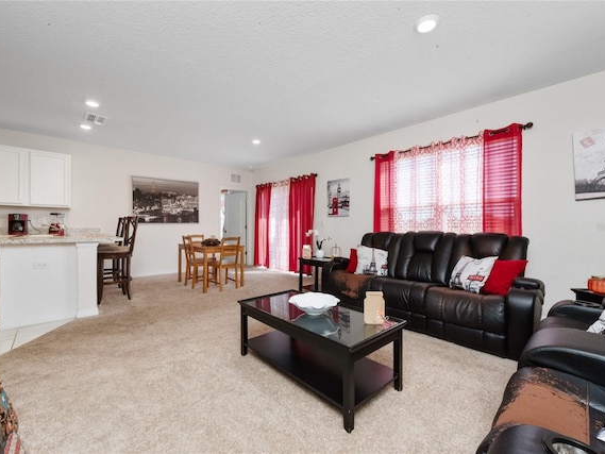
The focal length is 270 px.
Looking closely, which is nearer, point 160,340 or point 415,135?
point 160,340

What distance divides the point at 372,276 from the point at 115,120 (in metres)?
3.97

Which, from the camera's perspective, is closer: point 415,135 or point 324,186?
point 415,135

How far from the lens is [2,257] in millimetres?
2624

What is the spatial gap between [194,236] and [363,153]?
3381 mm

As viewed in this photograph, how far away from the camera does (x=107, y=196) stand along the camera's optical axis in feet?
16.1

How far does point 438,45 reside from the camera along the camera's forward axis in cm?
218

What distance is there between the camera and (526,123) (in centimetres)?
298

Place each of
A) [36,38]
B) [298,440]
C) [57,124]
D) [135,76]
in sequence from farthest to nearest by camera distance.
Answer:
1. [57,124]
2. [135,76]
3. [36,38]
4. [298,440]

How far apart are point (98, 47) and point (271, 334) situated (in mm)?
2731

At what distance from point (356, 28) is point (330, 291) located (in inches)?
107

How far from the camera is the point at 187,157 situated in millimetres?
5704

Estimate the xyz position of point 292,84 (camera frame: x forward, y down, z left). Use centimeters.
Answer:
(277, -145, 10)

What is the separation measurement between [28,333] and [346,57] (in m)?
3.88

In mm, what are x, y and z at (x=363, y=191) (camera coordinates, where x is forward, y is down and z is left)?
(4521, -578, -986)

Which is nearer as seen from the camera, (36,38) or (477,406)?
(477,406)

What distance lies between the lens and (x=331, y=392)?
1546 mm

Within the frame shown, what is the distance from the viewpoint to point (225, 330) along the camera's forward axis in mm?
2685

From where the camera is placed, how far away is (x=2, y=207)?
13.0 ft

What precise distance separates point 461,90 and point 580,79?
1.00 metres

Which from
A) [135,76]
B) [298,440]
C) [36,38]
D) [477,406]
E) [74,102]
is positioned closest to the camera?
[298,440]

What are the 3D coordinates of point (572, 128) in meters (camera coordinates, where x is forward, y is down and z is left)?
(2.73, -0.96, -2.61)

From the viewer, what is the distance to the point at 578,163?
2696 millimetres
